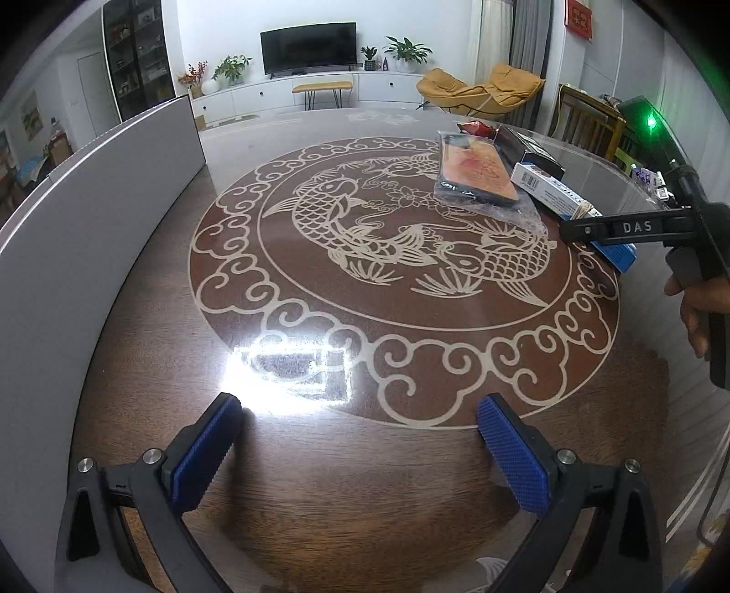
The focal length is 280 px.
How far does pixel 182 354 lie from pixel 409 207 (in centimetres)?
18.5

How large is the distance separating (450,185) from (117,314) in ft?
0.91

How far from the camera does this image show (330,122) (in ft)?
1.17

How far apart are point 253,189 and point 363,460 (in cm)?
23.7

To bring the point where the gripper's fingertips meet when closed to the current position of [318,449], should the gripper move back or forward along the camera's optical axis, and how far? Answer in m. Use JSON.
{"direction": "back", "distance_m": 0.025}

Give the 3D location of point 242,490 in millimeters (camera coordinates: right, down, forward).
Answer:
(-48, 72, 93)

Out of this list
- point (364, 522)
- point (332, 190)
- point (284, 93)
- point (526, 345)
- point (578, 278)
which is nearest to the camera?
point (364, 522)

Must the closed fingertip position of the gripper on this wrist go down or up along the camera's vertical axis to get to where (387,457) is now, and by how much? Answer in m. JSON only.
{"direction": "down", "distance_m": 0.022}

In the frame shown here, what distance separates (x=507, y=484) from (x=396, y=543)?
0.172 feet

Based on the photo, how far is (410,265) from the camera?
0.17m

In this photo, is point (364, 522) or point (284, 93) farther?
point (284, 93)

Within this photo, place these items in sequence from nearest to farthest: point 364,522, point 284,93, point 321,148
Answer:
point 364,522, point 321,148, point 284,93

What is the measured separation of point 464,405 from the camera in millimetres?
115

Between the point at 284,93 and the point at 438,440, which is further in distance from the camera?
the point at 284,93

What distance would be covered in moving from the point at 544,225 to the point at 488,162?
98mm

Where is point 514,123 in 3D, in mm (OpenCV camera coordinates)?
(1387, -1700, 1766)

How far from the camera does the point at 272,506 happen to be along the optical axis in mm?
90

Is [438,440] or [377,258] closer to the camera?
[438,440]

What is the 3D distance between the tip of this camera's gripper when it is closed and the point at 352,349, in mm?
19

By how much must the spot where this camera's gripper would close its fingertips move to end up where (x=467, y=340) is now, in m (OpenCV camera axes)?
(0.056, -0.023, 0.004)

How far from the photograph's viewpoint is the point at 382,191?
0.712 feet

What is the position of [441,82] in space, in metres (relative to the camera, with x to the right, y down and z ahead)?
(0.643, -1.792, 1.529)

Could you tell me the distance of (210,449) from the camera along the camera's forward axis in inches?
3.11

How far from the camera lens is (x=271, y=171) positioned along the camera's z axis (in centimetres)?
24.8

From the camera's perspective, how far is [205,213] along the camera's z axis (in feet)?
0.69

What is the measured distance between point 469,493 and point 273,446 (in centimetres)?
8.4

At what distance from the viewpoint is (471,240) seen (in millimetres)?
181
